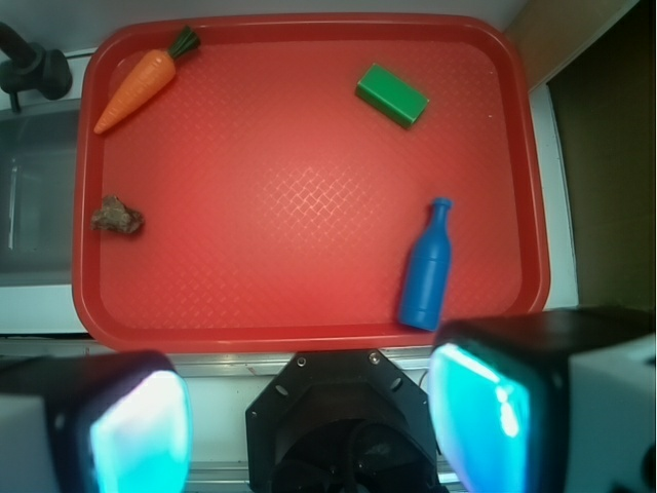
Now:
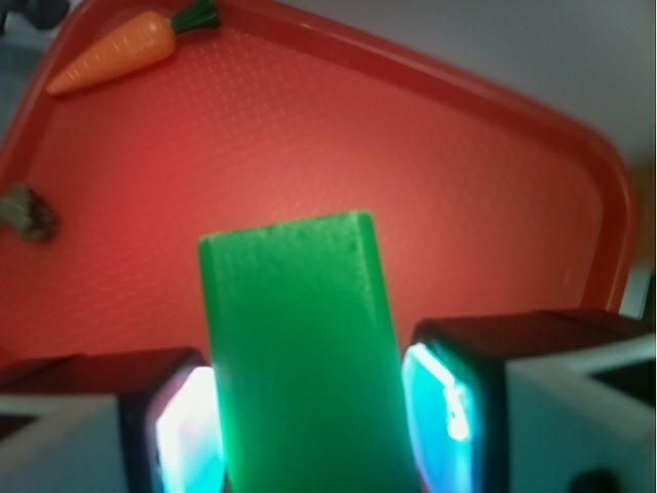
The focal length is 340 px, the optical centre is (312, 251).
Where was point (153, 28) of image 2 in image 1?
[159, 60]
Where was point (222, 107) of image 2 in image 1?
[224, 96]
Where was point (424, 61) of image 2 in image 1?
[342, 17]
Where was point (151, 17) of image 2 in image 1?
[155, 53]
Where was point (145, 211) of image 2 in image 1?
[203, 182]
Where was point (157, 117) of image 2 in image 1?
[183, 120]
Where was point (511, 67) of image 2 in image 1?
out of view
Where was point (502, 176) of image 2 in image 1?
[421, 69]
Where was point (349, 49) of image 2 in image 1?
[291, 28]
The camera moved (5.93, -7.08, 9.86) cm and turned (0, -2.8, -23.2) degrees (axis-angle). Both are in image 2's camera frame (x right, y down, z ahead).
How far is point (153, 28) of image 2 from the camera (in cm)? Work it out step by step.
Match in image 1: (159, 60)
Lens distortion: too large to triangulate
Depth by eye ~ 22.0 cm
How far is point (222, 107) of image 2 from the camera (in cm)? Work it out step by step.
Match in image 1: (224, 96)
Lens distortion: small
With the camera's turn undone = (224, 96) rotated by (0, 2.8, 23.2) degrees = (308, 78)
Disparity in x = 308 - 222 = 86 px
Pixels from centre = 308 - 312 = -4 px
Depth = (focal length * move right - pixels from centre * move ahead) / disparity = (340 * 5.93 - (-4) * 9.86) / 86 = (2016.2 - (-39.44)) / 86 = 2055.64 / 86 = 23.9 cm
